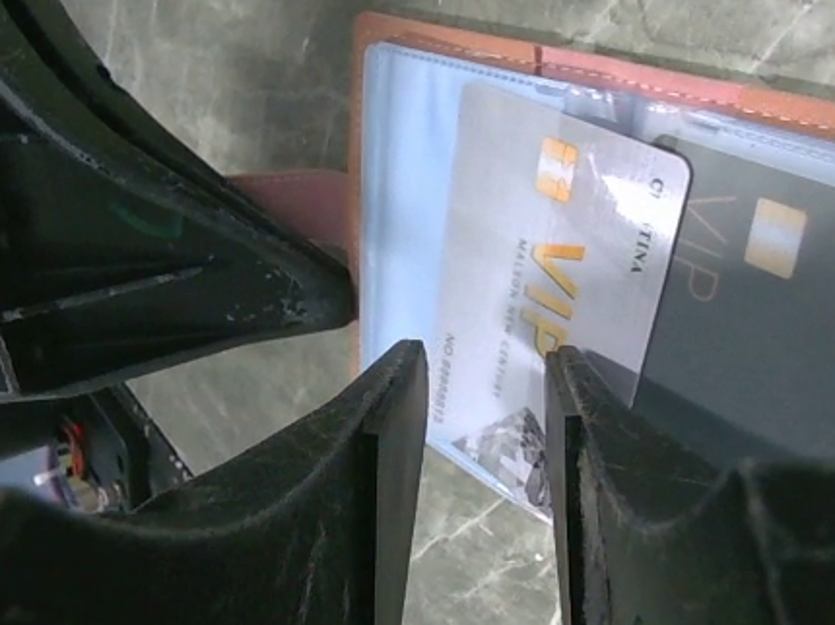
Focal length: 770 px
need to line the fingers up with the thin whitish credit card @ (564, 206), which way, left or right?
right
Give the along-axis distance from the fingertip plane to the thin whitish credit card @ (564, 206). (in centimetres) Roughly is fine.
2cm
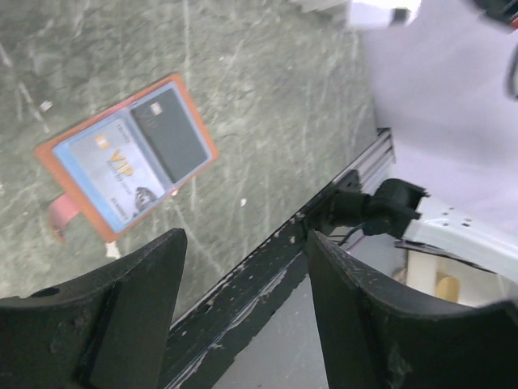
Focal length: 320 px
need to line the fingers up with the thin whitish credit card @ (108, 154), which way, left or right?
left
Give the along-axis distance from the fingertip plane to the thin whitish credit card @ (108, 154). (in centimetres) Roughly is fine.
13cm
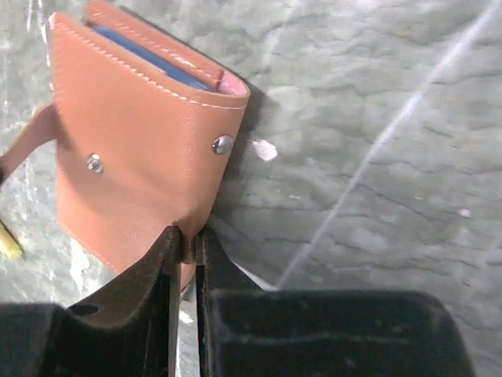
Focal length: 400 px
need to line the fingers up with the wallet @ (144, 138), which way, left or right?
left
